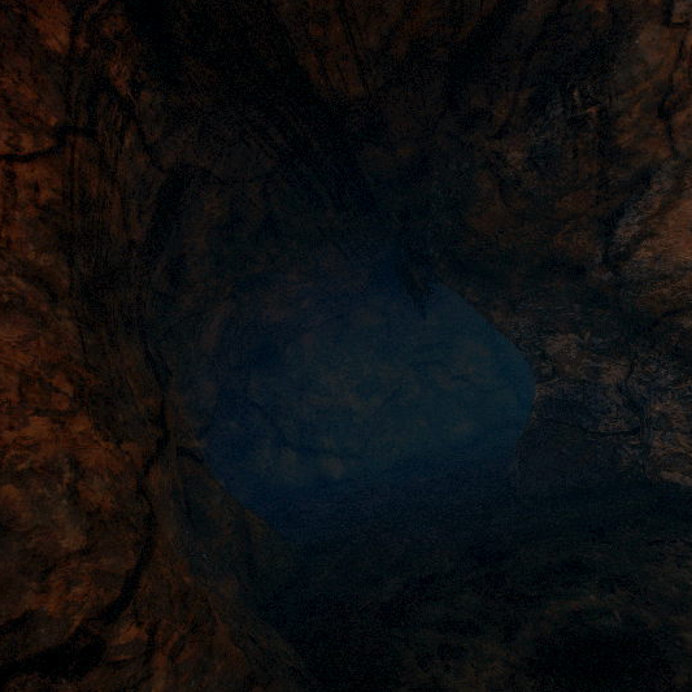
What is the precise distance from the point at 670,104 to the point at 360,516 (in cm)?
661

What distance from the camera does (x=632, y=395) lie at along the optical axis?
16.3 ft

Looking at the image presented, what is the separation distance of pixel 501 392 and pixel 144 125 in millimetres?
11151

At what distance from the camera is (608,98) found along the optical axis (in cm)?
353

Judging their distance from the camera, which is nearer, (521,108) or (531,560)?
(531,560)

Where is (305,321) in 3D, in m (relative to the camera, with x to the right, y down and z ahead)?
(-1.02, -0.64, 10.47)

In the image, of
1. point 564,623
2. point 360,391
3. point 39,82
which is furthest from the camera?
point 360,391

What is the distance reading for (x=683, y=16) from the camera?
322 cm

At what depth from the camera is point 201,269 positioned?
19.5ft

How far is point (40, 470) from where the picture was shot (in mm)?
2006

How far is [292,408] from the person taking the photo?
10840mm

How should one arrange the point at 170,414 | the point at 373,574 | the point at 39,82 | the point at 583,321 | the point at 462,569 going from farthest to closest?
the point at 583,321 > the point at 373,574 > the point at 462,569 > the point at 170,414 > the point at 39,82

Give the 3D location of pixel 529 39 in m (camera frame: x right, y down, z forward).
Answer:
(1.62, -2.71, 3.58)

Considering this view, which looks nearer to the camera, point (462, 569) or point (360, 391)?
point (462, 569)

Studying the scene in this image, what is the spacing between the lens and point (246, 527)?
508cm

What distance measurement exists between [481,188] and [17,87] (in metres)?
4.33

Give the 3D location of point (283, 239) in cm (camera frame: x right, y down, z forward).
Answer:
(-103, -176, 678)

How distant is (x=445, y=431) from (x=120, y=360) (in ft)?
32.1

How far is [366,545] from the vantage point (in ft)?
17.5

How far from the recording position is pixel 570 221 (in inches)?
175

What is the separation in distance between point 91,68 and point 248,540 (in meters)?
4.72

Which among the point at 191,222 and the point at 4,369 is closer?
the point at 4,369

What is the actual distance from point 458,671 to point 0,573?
249cm
